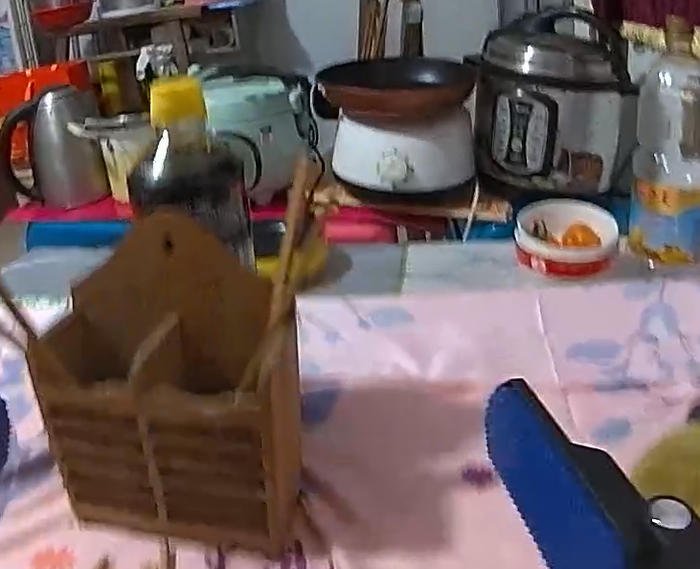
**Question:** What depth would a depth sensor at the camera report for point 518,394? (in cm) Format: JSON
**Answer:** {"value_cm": 10.8}

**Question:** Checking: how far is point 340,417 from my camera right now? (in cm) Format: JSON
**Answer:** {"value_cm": 44.2}

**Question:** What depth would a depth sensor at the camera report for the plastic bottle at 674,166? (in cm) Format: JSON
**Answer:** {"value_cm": 57.9}

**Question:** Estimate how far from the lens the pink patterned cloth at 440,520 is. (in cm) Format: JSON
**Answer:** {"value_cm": 34.6}

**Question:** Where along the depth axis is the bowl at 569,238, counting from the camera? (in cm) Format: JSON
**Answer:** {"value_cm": 63.3}

